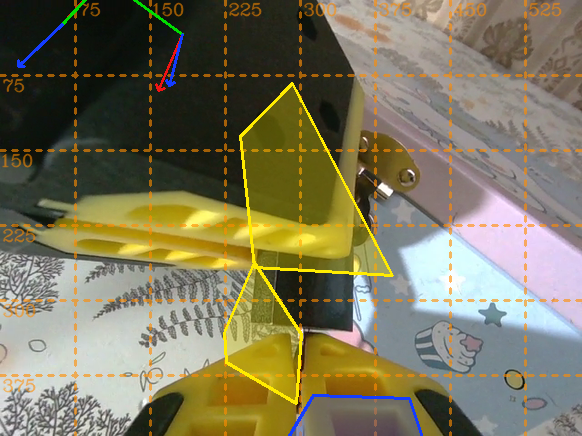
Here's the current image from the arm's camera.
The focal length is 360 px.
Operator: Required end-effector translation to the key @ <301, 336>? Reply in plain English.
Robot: Move the gripper 0.1 centimeters right, 0.8 centimeters up and 0.3 centimeters back.
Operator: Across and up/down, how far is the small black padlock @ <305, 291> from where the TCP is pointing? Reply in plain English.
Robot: Approximately 0.1 centimeters right and 2.2 centimeters up.
